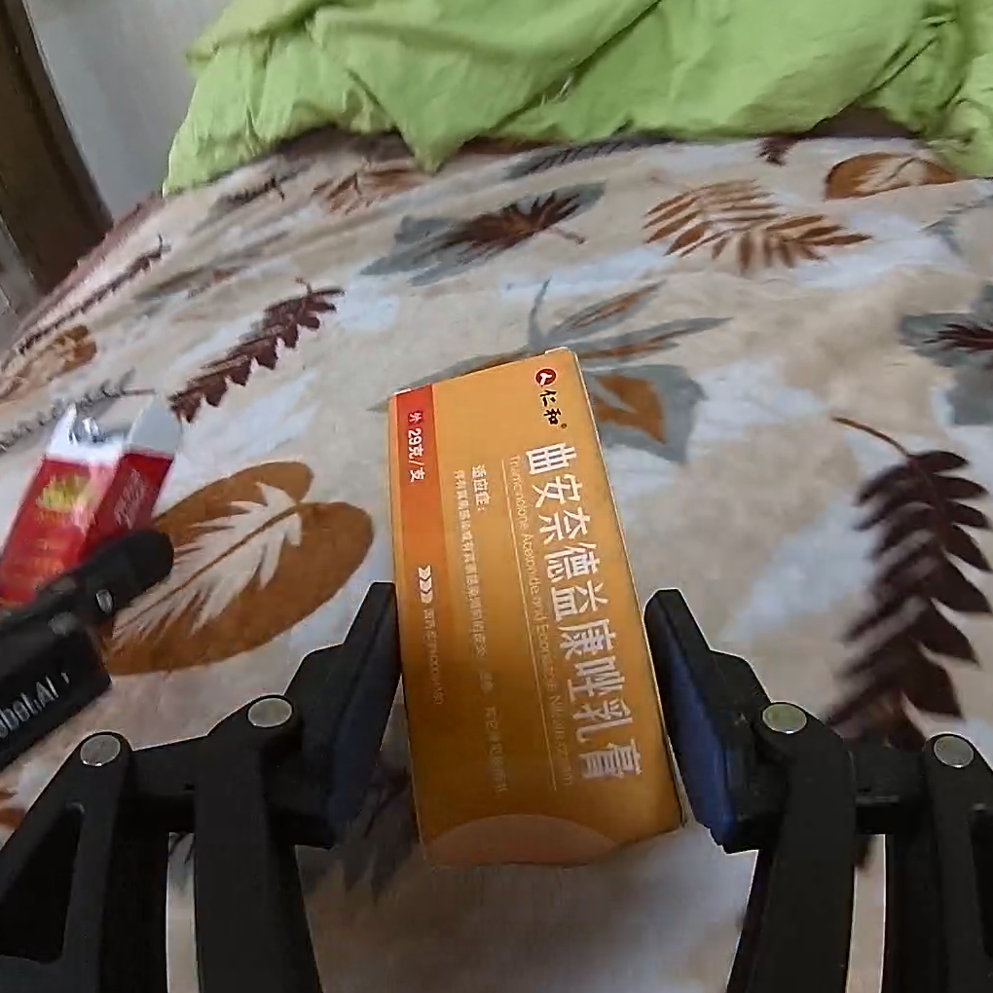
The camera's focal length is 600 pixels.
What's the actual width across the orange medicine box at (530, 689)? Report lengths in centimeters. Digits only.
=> 4.3
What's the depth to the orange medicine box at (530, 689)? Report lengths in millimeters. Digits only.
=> 94
